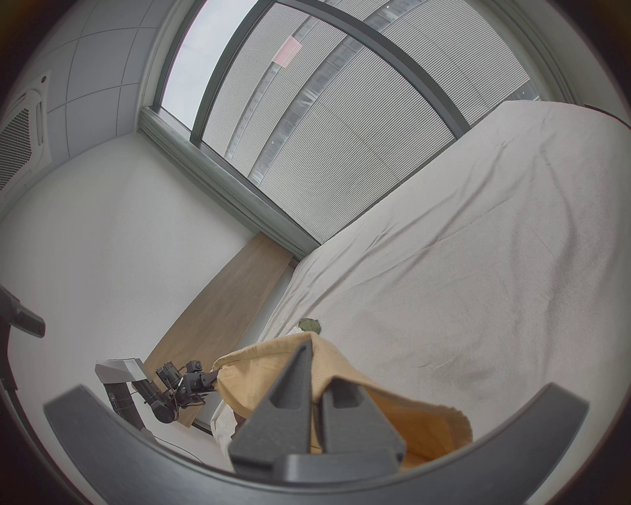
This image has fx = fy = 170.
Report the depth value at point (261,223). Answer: In camera coordinates, point (261,223) has a depth of 142.6 cm.
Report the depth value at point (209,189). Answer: In camera coordinates, point (209,189) has a depth of 135.0 cm.
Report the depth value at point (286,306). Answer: In camera coordinates, point (286,306) has a depth of 103.0 cm.
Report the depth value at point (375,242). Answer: In camera coordinates, point (375,242) has a depth of 70.8 cm.
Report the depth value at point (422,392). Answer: In camera coordinates, point (422,392) has a depth of 20.1 cm.
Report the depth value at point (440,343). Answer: In camera coordinates, point (440,343) has a depth of 23.9 cm.
